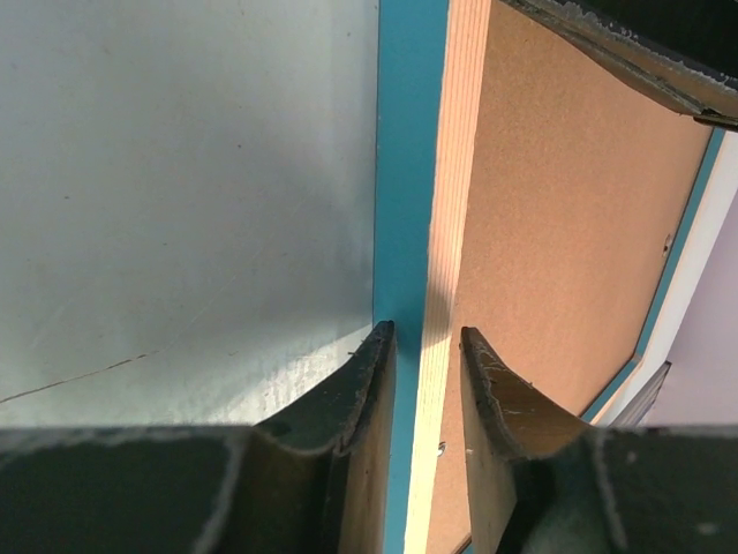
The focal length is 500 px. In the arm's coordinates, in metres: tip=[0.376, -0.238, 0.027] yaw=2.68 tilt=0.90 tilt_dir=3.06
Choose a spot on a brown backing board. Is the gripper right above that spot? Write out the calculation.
Brown backing board: pixel (587, 156)
Where the gripper would land: (430, 336)
Offset right in the picture ≈ 0.129 m
Offset up in the picture ≈ 0.017 m
Picture right, in the arm's axes = (cos(yaw), sin(yaw)) = (cos(2.68), sin(2.68)) = (-0.895, 0.445)
Picture up, in the arm's axes = (-sin(yaw), cos(yaw)) = (-0.445, -0.895)
Move = offset right × picture right + offset up × picture up = 0.129 × (-0.895, 0.445) + 0.017 × (-0.445, -0.895) = (-0.123, 0.042) m
Target = tip + move = (0.376, -0.238) + (-0.123, 0.042) = (0.253, -0.196) m
Length of the move = √((-0.123)² + 0.042²) = 0.130 m
Lined up (within 0.02 m)? 0.130 ≥ 0.02, so no
